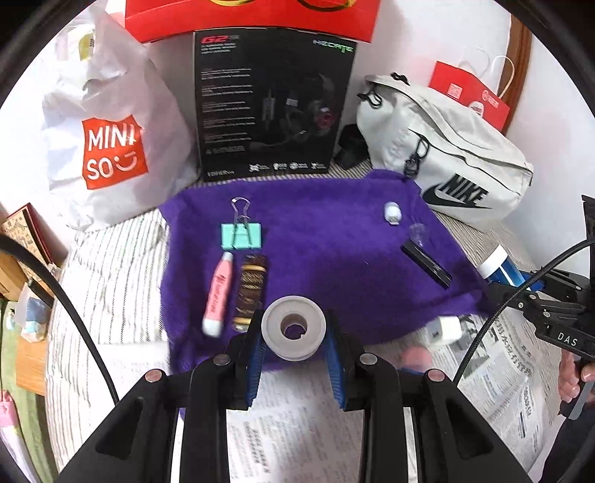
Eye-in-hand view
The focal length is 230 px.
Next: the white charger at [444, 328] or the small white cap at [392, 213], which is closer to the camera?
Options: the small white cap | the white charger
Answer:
the white charger
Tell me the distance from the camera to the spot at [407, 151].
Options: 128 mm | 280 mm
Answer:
280 mm
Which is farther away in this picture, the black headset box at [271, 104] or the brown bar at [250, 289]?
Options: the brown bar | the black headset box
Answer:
the black headset box
